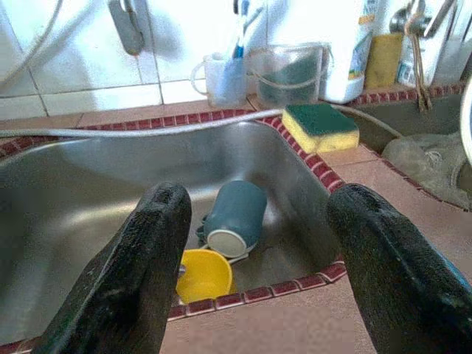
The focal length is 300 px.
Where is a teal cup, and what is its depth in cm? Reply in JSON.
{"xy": [237, 219], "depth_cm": 40.5}
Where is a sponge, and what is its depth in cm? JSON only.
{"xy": [320, 125], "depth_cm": 36.9}
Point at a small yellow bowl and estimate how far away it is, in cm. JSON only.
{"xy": [203, 274], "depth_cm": 36.3}
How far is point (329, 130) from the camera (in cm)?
35.8
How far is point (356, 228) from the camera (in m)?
0.09
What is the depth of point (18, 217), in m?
0.41
